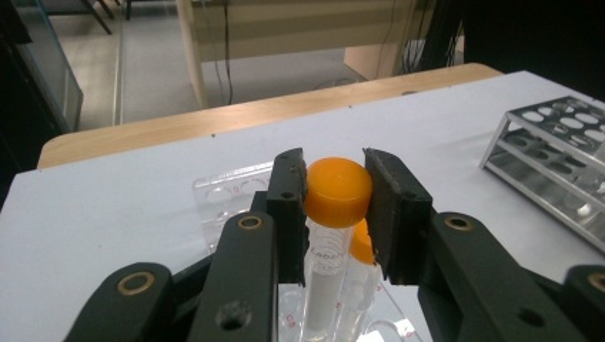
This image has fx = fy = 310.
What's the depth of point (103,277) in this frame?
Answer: 9.2 inches
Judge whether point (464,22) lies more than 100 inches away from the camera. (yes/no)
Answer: no
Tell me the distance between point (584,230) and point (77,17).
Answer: 167.9 inches
